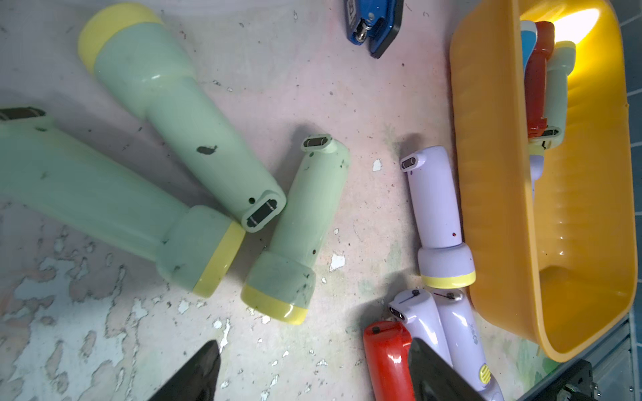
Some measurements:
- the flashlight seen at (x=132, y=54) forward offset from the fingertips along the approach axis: 6.4 centimetres.
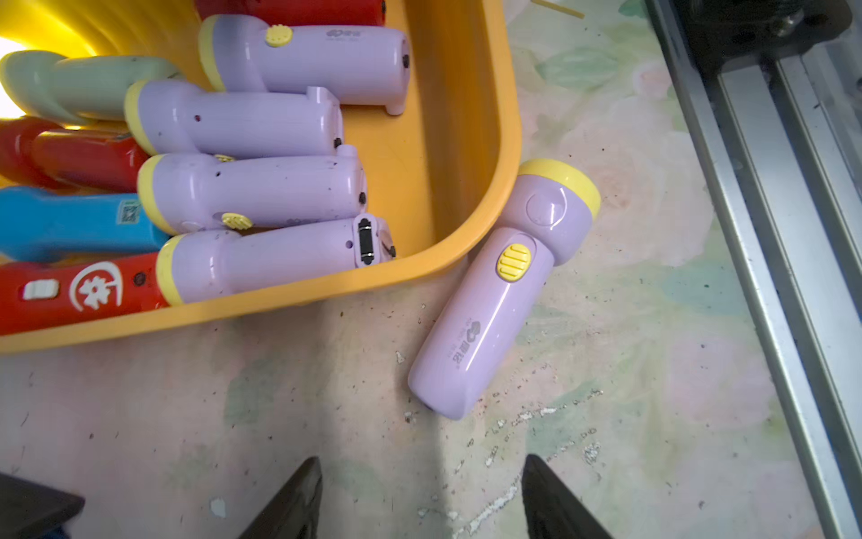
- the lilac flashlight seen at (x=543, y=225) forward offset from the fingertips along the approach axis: 7.1 centimetres.
